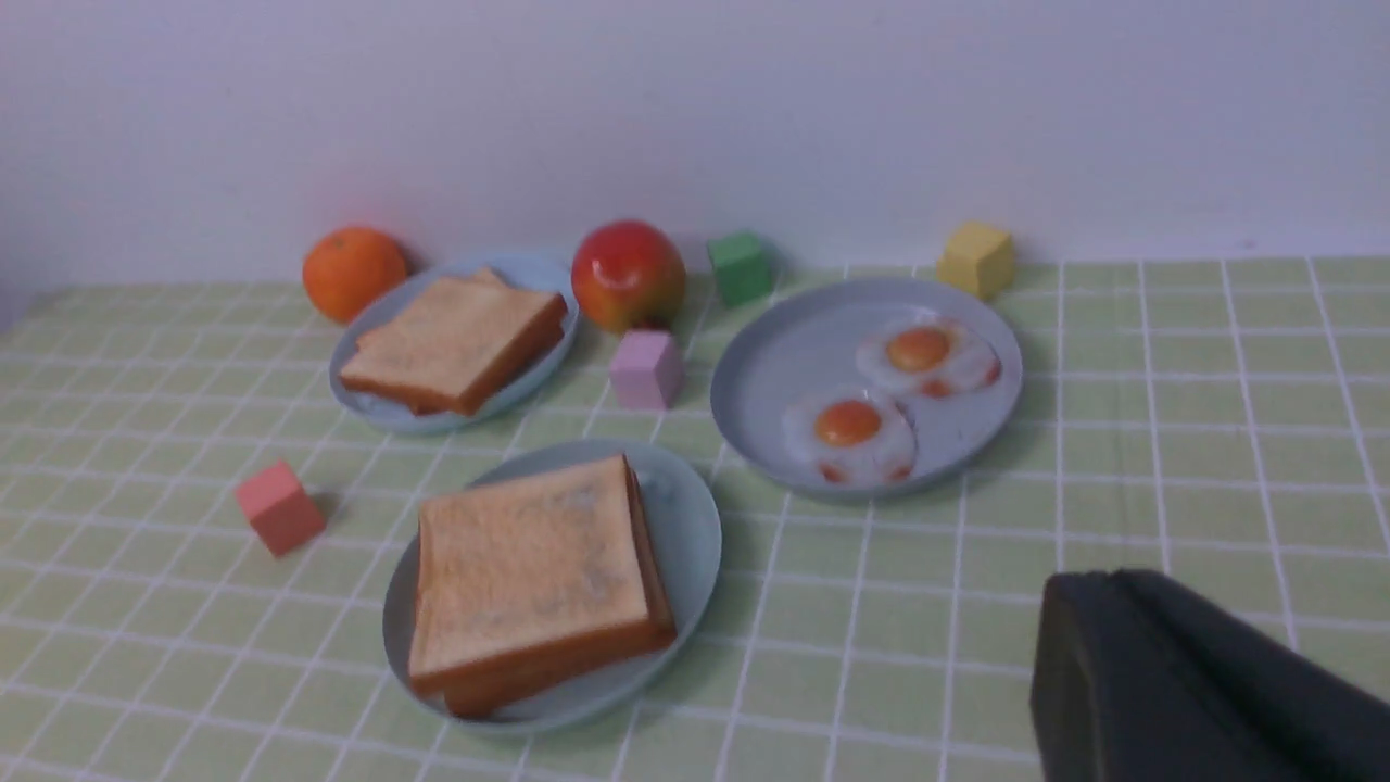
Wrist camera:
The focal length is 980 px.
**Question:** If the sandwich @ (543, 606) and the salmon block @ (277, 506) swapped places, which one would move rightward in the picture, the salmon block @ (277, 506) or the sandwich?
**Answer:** the salmon block

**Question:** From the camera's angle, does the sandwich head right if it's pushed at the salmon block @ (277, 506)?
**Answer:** no

